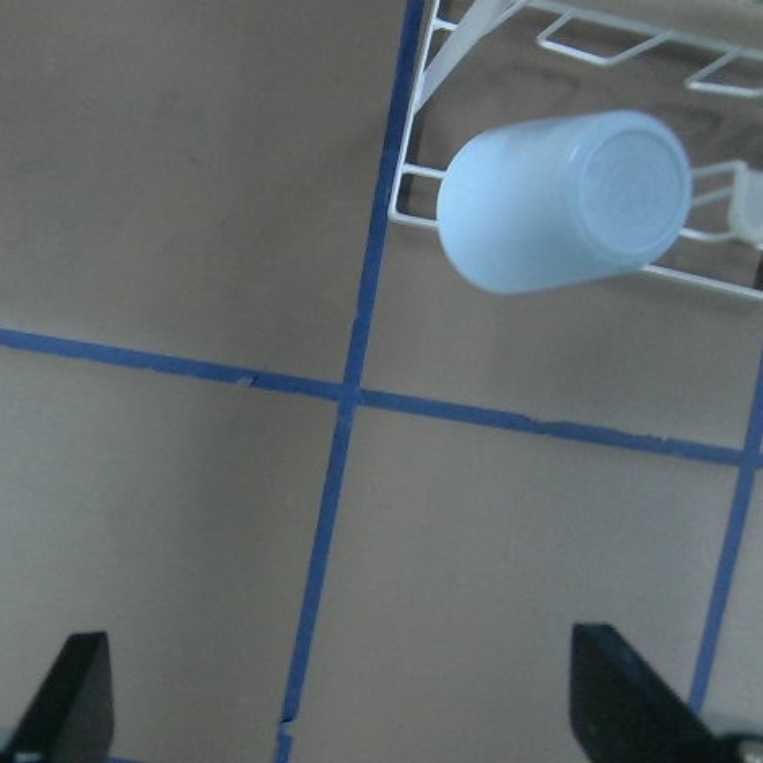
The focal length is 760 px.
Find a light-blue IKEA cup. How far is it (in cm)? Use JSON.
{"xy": [549, 202], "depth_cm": 27.6}
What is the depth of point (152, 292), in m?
0.43
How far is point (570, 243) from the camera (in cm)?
27.6
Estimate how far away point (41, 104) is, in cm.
41.8
